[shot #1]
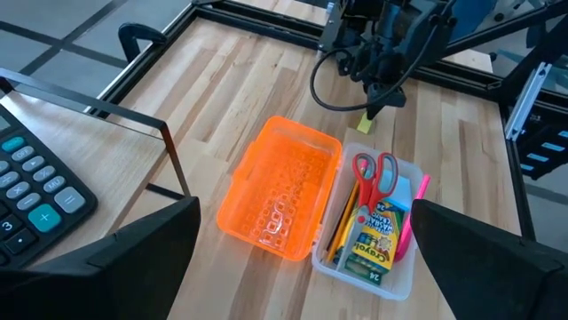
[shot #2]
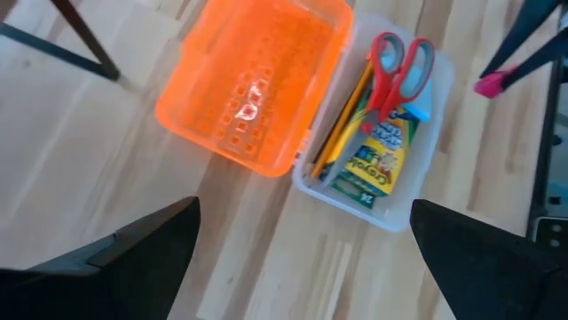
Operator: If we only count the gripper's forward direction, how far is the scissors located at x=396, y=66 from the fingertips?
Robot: approx. 22.4 cm
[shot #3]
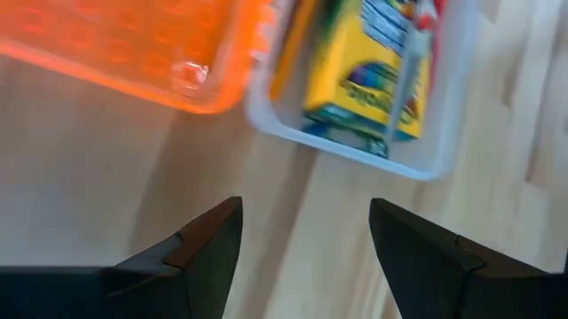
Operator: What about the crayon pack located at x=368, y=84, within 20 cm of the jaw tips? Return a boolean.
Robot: true
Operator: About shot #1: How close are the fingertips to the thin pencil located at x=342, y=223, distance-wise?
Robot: approx. 32.7 cm
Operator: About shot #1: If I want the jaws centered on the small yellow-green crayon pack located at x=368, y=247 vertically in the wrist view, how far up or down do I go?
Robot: down 18.6 cm
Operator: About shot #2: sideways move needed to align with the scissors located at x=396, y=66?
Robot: right 10.6 cm
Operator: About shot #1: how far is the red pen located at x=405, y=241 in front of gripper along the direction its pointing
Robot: approx. 24.8 cm
